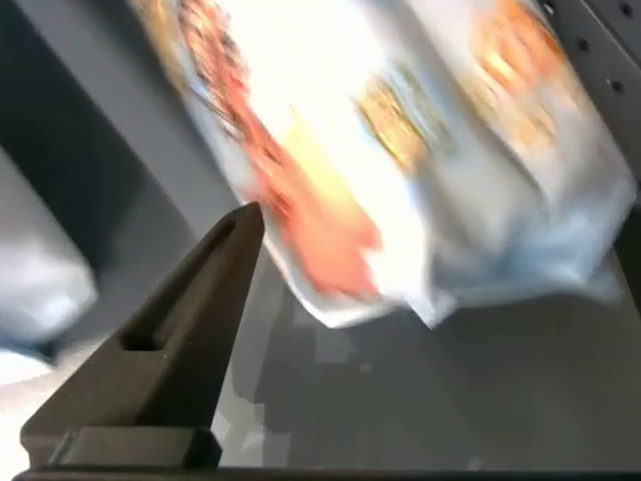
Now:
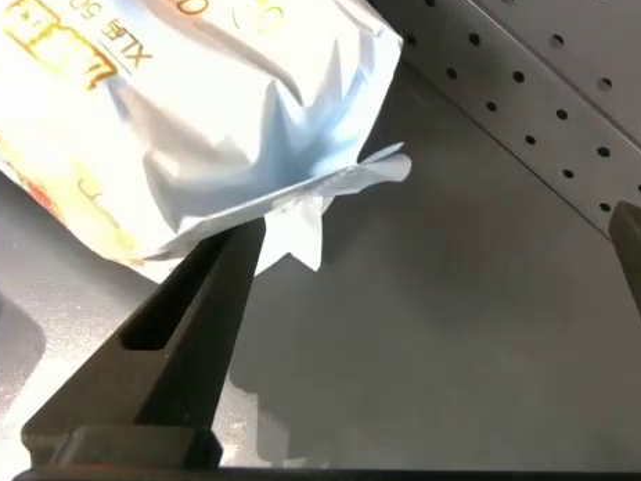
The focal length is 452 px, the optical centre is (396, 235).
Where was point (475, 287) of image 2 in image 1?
[574, 310]
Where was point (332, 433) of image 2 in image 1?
[439, 413]
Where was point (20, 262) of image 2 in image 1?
[208, 206]
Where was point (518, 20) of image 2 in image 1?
out of view
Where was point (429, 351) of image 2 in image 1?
[529, 359]
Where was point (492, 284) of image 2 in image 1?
[589, 311]
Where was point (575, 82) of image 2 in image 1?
out of view
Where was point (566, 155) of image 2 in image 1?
out of view
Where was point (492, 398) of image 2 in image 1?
[577, 415]
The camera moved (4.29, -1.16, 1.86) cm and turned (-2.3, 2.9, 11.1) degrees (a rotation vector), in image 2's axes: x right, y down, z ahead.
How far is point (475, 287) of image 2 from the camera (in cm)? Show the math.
Match in image 1: (574, 310)
Lens distortion: small
Corrected for the turn = (574, 310) rotated by (2.3, -2.9, -11.1) degrees = (557, 258)
Parallax in x = 557 − 475 = 82 px
Pixels from centre = 557 − 396 = 161 px
Depth = (focal length × move right − pixels from centre × move ahead) ÷ parallax = (452 × 4.29 − 161 × 1.86) ÷ 82 = (1939.08 − 299.46) ÷ 82 = 1639.62 ÷ 82 = 20.0 cm
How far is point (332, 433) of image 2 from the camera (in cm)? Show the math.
Match in image 1: (439, 413)
Lens distortion: small
Corrected for the turn = (439, 413) rotated by (2.3, -2.9, -11.1) degrees = (447, 382)
Parallax in x = 447 − 332 = 115 px
Pixels from centre = 447 − 396 = 51 px
Depth = (focal length × move right − pixels from centre × move ahead) ÷ parallax = (452 × 4.29 − 51 × 1.86) ÷ 115 = (1939.08 − 94.86) ÷ 115 = 1844.22 ÷ 115 = 16.0 cm
